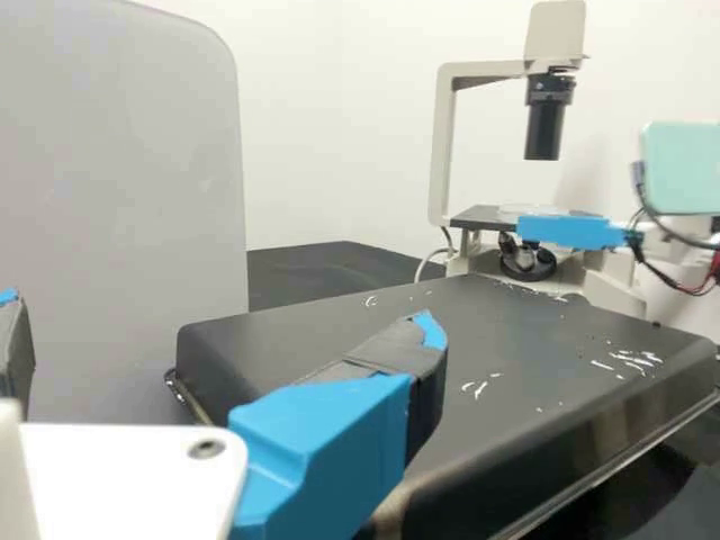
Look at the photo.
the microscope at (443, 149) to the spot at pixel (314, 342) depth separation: 10.2 inches
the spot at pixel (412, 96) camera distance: 38.9 inches
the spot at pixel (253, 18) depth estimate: 37.8 inches
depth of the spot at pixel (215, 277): 15.6 inches
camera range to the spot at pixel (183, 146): 14.4 inches
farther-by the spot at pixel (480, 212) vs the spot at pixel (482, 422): 15.0 inches
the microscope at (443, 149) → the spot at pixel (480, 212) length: 3.7 inches
